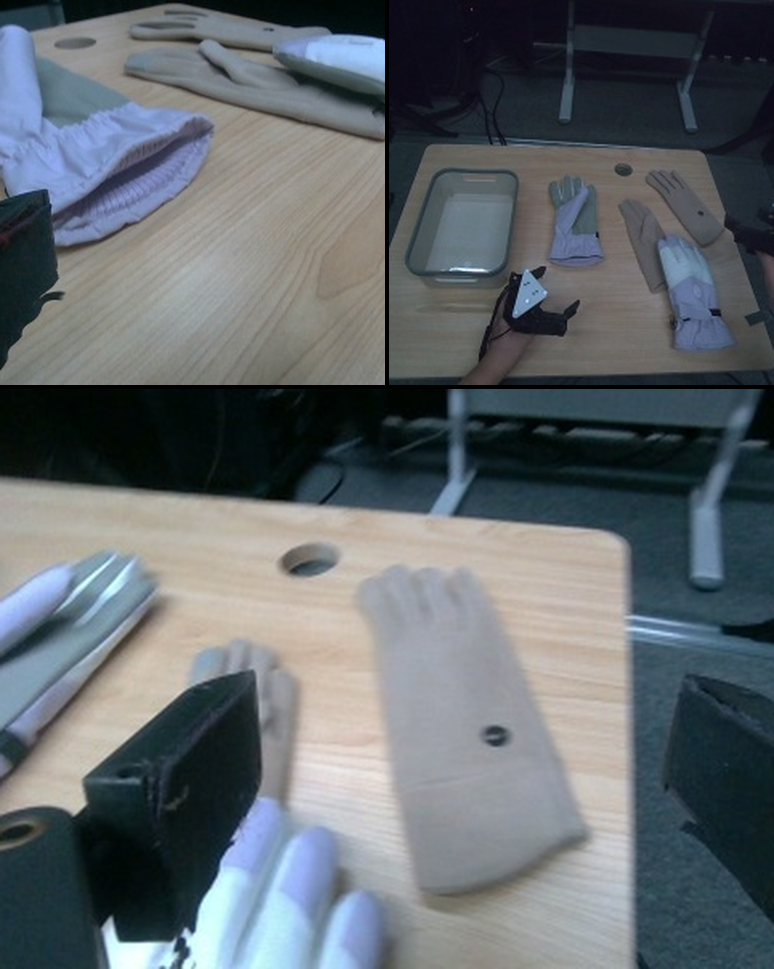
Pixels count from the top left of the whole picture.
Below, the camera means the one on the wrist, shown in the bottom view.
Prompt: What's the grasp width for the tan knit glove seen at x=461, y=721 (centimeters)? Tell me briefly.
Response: 8.6 cm

